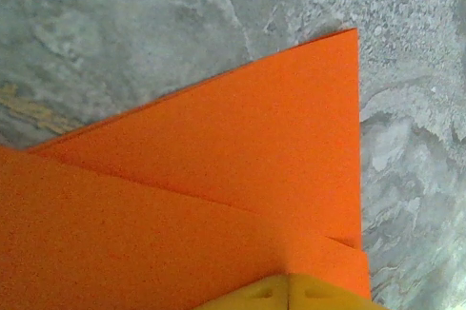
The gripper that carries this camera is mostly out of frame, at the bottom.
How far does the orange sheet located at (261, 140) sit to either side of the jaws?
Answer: 5 mm to the left.
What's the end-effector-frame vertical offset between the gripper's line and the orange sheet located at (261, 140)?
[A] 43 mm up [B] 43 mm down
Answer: [A]
